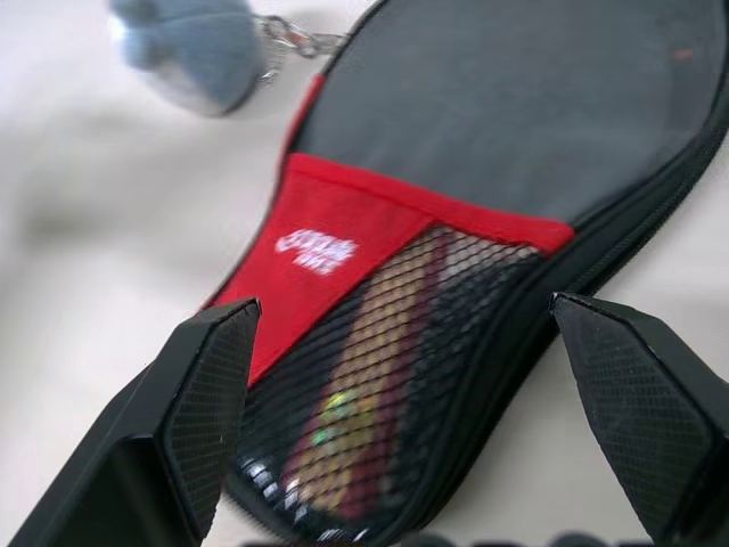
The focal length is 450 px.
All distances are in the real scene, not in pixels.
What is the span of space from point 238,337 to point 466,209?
9.2 centimetres

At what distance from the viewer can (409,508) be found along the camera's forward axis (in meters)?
0.117

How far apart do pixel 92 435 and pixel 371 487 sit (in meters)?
0.083

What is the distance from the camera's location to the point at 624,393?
0.250 feet

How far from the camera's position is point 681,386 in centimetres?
6.4

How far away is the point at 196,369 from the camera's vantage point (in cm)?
6.8

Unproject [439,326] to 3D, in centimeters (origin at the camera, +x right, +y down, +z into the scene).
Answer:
(2.4, 1.6, 13.3)

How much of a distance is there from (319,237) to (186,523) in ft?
0.386

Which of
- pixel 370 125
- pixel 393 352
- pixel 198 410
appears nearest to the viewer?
pixel 198 410

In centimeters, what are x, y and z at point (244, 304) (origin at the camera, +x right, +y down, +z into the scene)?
(-2.4, 0.7, 9.6)

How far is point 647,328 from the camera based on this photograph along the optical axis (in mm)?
76

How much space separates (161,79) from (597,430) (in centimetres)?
25.9

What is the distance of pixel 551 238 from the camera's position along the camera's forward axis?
131mm

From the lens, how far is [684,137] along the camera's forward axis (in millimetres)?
141

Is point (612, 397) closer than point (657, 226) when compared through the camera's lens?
Yes

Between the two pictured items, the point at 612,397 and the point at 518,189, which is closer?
the point at 612,397

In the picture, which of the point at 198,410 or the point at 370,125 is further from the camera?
the point at 370,125

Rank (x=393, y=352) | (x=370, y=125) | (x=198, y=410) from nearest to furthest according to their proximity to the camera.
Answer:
1. (x=198, y=410)
2. (x=393, y=352)
3. (x=370, y=125)

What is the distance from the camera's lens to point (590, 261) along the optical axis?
0.134 meters

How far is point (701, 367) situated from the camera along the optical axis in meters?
0.068

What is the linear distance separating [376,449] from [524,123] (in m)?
0.126

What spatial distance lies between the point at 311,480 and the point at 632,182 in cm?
13.3

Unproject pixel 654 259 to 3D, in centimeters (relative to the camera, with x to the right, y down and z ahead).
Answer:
(9.2, -0.4, 13.8)
